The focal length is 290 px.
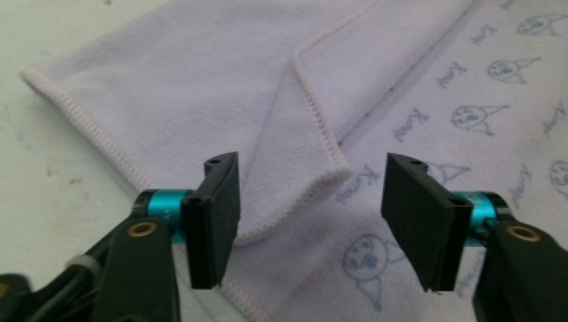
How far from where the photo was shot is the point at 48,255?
122 mm

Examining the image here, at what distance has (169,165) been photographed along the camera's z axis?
13.2 cm

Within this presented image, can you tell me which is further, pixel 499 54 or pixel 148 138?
pixel 499 54

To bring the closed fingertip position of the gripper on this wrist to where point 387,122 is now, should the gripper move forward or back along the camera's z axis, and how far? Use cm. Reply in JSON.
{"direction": "forward", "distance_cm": 5.3}

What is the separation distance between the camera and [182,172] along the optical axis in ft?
0.426

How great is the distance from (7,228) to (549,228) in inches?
9.36

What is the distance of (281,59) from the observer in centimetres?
18.1

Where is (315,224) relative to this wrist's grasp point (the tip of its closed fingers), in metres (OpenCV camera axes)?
(0.003, 0.018, 0.002)

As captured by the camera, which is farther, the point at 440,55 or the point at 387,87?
the point at 440,55

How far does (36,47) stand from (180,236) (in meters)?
0.190

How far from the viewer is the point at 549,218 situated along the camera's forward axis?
0.130 meters

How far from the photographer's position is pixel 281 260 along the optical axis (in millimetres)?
104

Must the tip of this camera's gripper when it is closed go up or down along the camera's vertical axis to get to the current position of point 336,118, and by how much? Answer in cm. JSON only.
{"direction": "up", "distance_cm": 3.0}

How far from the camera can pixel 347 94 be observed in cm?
16.6

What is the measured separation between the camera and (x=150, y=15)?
7.45 inches

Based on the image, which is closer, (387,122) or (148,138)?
(148,138)

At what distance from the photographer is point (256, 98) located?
0.165 meters

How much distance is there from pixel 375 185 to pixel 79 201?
0.452 feet

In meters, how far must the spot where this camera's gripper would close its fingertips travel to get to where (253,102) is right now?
0.070

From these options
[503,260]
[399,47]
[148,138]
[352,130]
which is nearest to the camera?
[503,260]

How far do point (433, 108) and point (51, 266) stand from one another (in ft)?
0.683

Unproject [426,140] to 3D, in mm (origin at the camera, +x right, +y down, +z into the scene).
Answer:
(80, -12, 162)

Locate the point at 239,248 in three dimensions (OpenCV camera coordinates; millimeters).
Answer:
(-17, 32, 107)

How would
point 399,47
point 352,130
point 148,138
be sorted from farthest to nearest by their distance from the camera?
point 399,47 → point 352,130 → point 148,138

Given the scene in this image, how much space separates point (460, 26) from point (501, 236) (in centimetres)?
20.4

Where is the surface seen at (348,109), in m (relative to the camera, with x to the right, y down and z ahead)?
(0.035, -0.028, 0.159)
